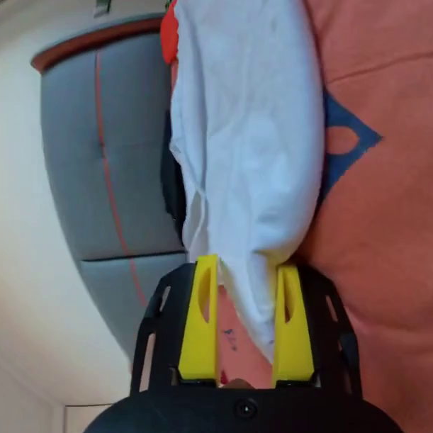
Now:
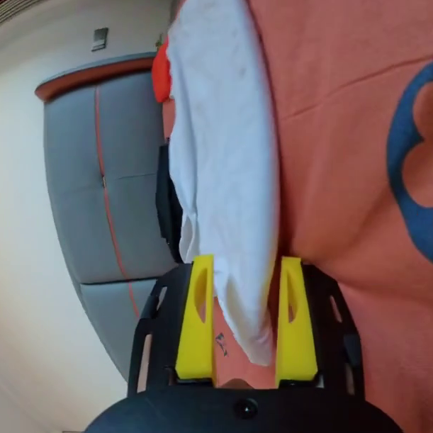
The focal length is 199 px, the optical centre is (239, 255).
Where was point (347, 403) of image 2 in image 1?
on the gripper
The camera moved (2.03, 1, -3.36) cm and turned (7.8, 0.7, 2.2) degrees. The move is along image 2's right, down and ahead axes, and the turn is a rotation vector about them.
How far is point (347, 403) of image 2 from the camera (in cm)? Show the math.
Same point in image 1: it moves with the camera, so can't triangulate
Depth ≈ 4.5 cm
